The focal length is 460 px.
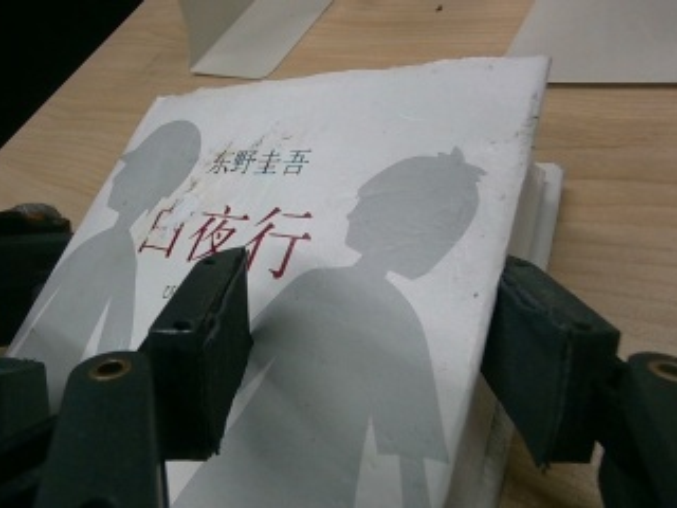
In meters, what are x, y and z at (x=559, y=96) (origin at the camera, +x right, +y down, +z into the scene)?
(0.081, -0.058, 0.171)

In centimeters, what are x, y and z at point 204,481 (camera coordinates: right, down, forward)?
(-2.5, 4.2, 8.3)

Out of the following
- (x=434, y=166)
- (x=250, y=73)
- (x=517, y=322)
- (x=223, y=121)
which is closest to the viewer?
(x=517, y=322)

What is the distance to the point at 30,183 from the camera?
1.148ft

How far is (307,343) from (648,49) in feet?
0.527

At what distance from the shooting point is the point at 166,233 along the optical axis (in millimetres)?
134

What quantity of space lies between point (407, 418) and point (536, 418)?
0.020 metres

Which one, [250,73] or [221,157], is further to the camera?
[250,73]

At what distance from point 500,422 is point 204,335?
2.74 inches

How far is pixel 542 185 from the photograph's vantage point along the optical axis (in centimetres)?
14.5

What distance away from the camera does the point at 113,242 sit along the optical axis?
0.488ft

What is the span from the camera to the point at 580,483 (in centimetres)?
9.7

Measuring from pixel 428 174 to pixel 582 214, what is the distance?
0.232 ft

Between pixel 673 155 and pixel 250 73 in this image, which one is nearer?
pixel 673 155

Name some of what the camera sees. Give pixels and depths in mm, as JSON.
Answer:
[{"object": "cover", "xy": [352, 212], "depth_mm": 103}]

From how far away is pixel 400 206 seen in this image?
99 mm

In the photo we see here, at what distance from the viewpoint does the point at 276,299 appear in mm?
100

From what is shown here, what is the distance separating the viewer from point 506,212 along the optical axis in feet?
0.291
